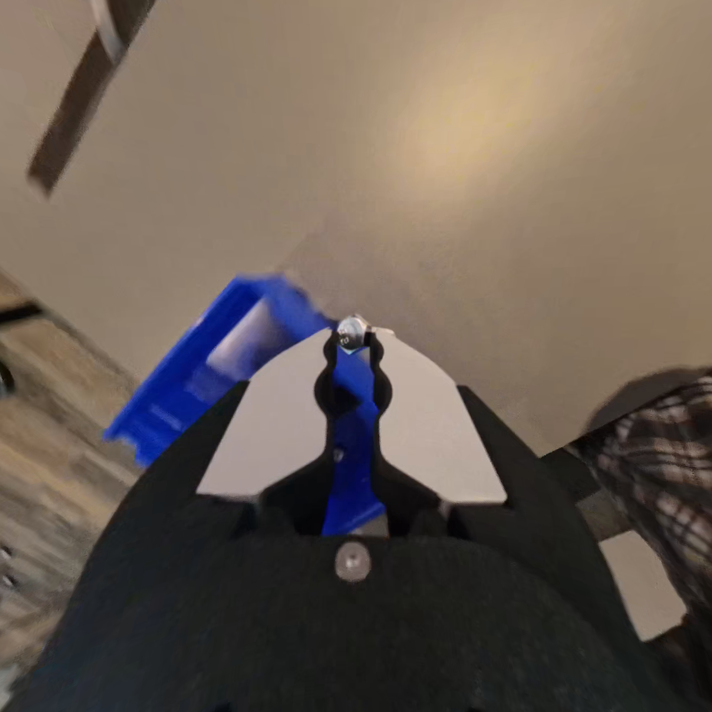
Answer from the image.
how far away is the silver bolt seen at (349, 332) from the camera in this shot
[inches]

5.7 in from the camera.

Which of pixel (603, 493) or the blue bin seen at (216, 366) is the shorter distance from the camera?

That's the blue bin seen at (216, 366).

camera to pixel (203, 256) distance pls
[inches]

11.9 in, roughly.

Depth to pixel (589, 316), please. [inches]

Approximately 12.1 in.

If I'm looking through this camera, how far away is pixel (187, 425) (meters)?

It's about 0.333 m away.

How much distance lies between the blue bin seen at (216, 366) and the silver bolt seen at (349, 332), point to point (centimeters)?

26.4 cm

